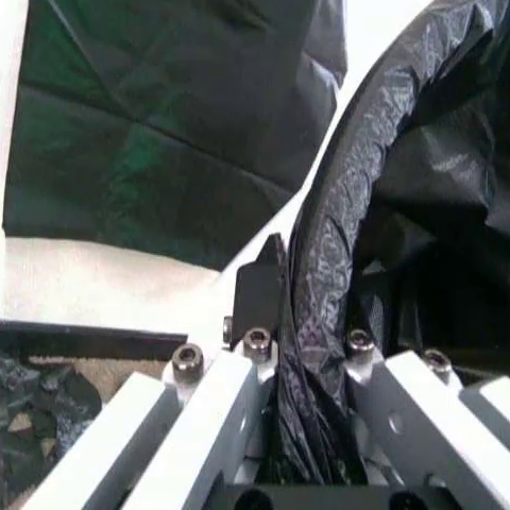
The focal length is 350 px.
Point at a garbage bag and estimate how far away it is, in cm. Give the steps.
Location: (167, 116)
Edge pixels: (17, 101), (321, 139)
Span in pixels = √((321 − 17)² + (139 − 101)²) = 306 px
True span ≈ 32.0 cm
Distance = focal length × true span ÷ span in pixels = 350 × 32.0 ÷ 306 = 36.6 cm
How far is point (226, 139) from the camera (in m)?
0.383
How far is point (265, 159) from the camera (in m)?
0.418
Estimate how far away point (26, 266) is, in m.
0.402
